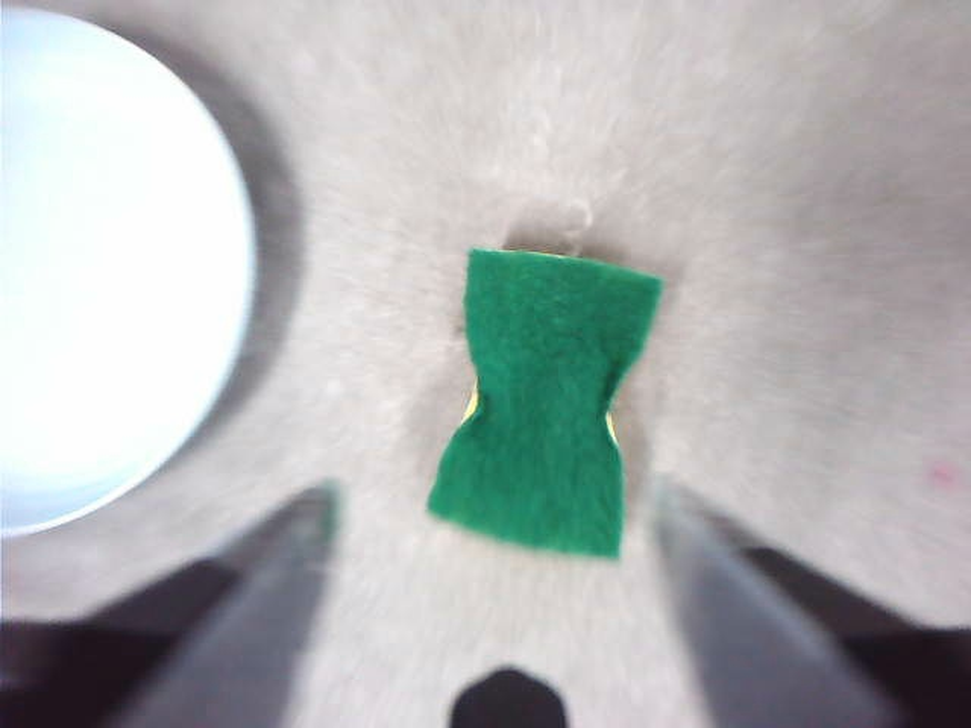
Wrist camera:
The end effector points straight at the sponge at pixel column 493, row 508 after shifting 0.1cm left and 5.5cm down.
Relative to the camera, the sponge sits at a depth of 22.7cm.
